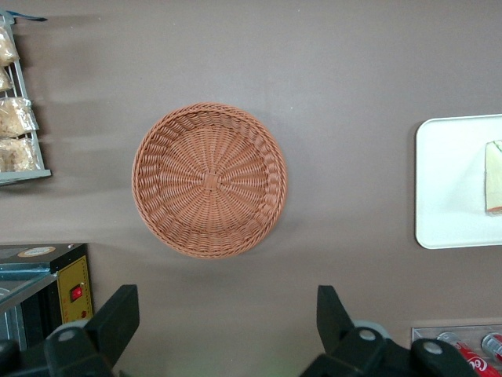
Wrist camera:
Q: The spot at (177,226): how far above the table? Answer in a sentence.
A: Its height is 2.0 centimeters.
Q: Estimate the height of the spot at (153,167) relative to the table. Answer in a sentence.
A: It's 2.3 centimeters up.
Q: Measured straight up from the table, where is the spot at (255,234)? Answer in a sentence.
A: Its height is 4.8 centimeters.
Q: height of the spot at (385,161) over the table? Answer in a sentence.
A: It's 0.0 centimeters up.
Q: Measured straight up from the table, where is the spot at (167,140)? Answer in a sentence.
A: It's 2.3 centimeters up.
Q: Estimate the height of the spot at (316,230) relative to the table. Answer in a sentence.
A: It's 0.0 centimeters up.
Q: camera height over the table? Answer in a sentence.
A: The camera is at 62.0 centimeters.
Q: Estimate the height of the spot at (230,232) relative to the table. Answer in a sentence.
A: It's 2.2 centimeters up.
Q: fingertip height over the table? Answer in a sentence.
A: I'd estimate 46.5 centimeters.
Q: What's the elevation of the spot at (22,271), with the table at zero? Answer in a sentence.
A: Its height is 12.6 centimeters.
